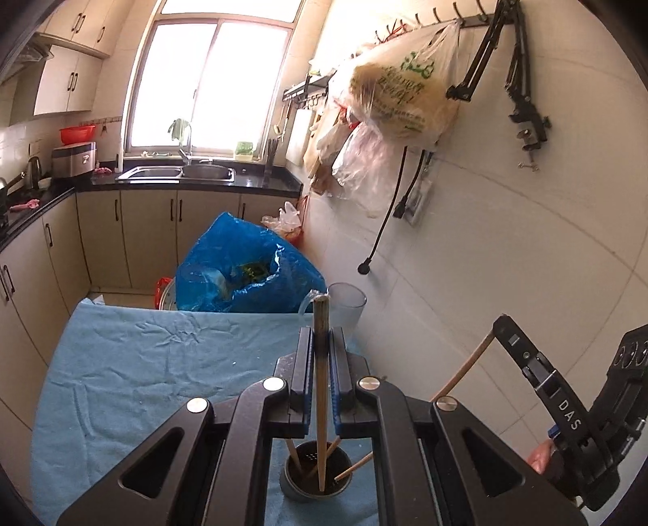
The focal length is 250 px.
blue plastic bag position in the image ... (243, 271)
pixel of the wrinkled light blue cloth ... (154, 364)
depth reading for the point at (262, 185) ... 135.3 centimeters.
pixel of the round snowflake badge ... Can't see any round snowflake badge.
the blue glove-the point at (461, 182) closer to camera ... Not in frame.
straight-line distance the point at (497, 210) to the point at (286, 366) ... 44.7 centimeters.
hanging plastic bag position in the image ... (405, 97)
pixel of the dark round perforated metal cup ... (312, 480)
